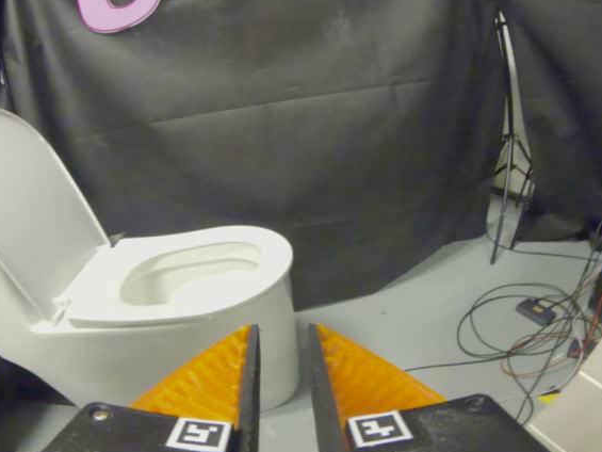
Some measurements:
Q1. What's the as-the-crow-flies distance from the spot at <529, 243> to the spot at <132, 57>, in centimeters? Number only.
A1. 153

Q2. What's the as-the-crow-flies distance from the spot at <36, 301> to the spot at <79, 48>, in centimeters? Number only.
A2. 70

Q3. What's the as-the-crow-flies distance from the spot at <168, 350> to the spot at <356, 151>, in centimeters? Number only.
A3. 67

